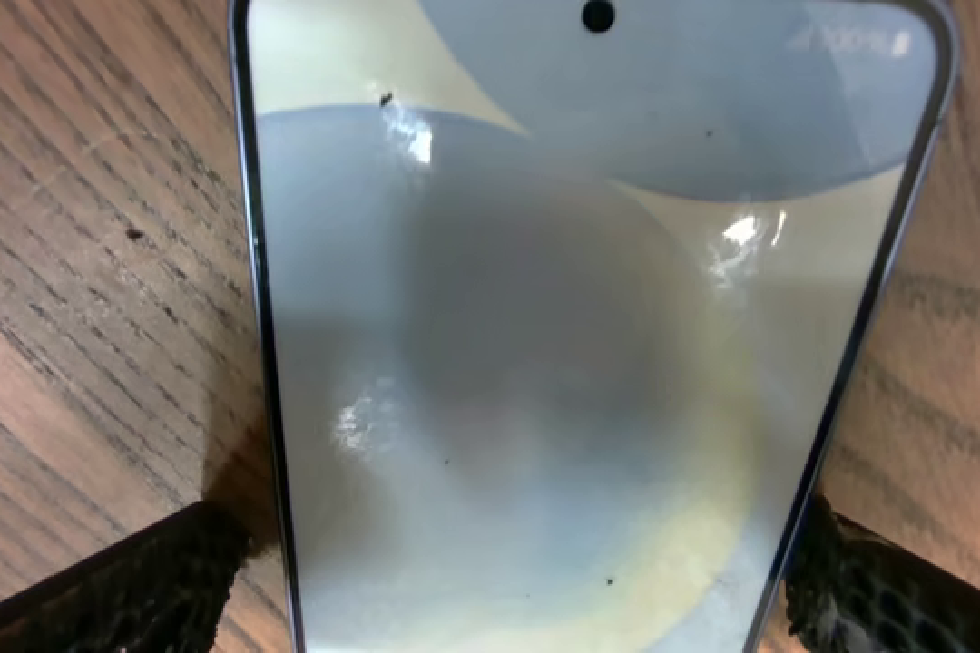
In tool coordinates, the vertical delta from the gripper's pointing axis to the phone seen at (579,189) is 55 millimeters up.
I need to move sideways to line up with the phone seen at (579,189), and the move is 9 millimeters to the right.
